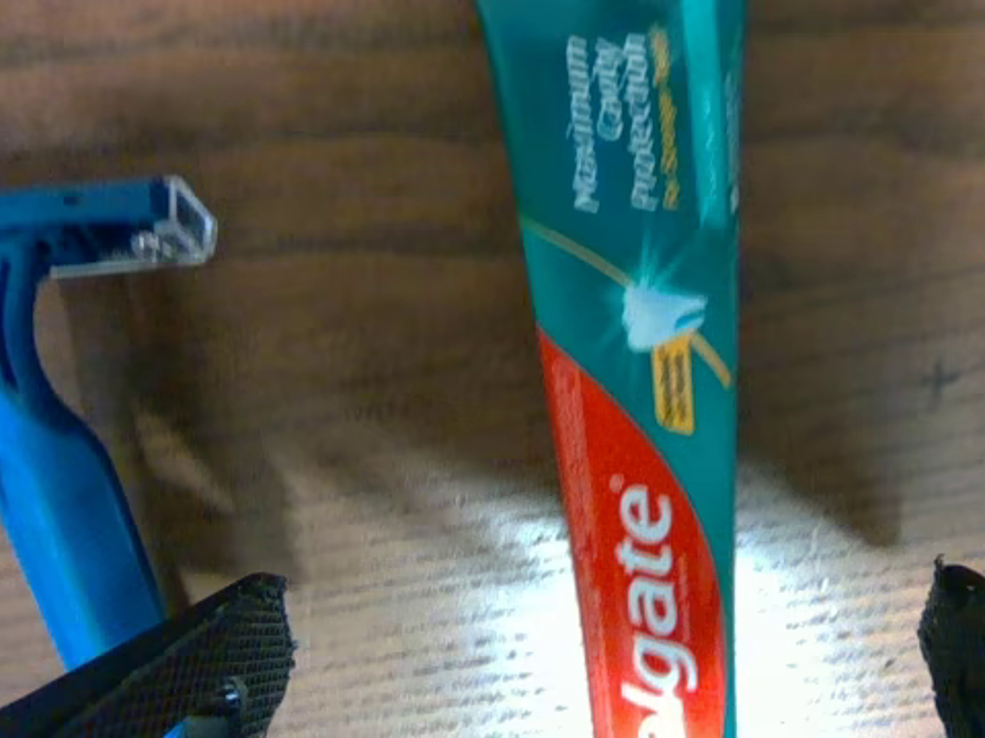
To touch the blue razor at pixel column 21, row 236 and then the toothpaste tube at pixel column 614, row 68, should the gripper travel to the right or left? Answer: right
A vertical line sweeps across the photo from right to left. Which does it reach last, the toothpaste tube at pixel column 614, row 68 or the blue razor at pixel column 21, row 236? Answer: the blue razor
